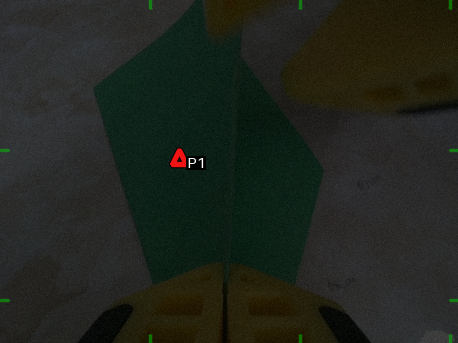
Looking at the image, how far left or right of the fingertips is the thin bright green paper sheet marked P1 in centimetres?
2.4 cm to the left.
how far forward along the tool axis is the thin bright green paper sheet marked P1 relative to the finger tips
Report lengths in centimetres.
6.4 cm.
